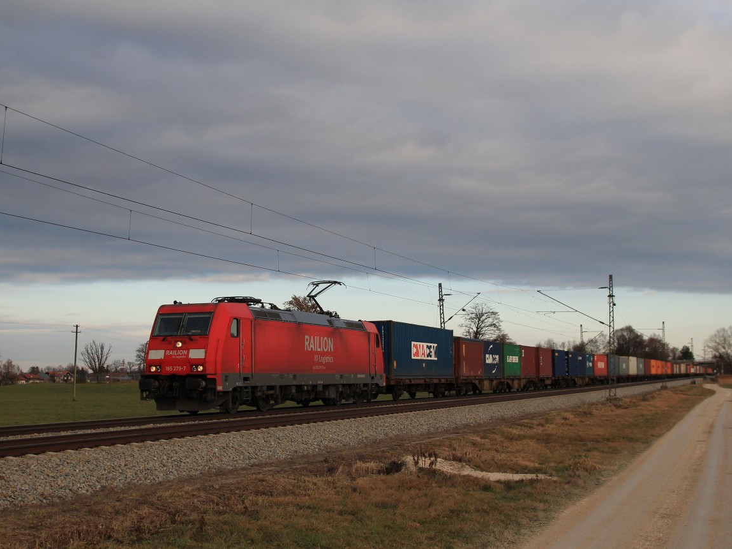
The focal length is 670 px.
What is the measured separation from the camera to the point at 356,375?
104 ft

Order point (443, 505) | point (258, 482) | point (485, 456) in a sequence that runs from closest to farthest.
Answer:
point (443, 505), point (258, 482), point (485, 456)

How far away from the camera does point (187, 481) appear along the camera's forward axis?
41.0 ft

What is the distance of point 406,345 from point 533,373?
24.2m

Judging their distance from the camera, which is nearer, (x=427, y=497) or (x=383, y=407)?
(x=427, y=497)

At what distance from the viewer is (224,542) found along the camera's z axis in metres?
7.98

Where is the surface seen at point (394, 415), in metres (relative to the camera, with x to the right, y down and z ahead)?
(1.10, 5.40, 25.52)

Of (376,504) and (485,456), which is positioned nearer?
(376,504)

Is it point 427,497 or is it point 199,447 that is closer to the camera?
point 427,497

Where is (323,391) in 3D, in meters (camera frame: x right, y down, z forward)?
(-1.93, 5.30, 30.12)

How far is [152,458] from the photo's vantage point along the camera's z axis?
46.3 ft

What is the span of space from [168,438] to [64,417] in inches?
719

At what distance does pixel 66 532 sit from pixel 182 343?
14.6 metres

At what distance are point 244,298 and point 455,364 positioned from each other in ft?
75.8

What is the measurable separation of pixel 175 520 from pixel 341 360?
70.9 ft

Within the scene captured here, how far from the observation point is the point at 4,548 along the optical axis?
7489 mm

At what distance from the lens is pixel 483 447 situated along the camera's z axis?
1733 cm

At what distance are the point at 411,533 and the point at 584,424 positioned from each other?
58.2ft

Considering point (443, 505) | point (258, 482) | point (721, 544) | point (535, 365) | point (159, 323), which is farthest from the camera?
point (535, 365)

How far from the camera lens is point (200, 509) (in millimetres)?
9620

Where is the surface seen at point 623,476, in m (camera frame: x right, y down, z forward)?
(5.03, 3.94, 12.97)

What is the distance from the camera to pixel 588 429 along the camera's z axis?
73.8ft

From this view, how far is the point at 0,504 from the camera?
1029cm
